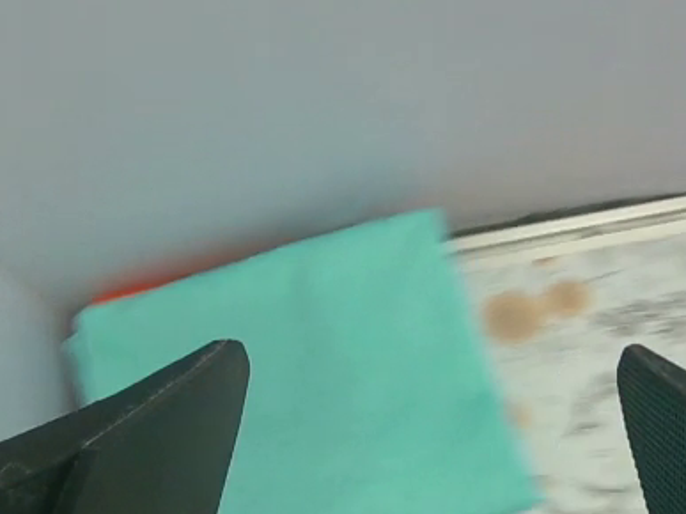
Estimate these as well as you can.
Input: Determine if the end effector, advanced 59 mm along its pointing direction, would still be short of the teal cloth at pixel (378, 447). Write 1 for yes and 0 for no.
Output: 1
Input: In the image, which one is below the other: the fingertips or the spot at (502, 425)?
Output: The spot at (502, 425)
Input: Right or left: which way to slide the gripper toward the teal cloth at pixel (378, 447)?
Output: Left
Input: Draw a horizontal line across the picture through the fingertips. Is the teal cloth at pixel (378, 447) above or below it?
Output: Below
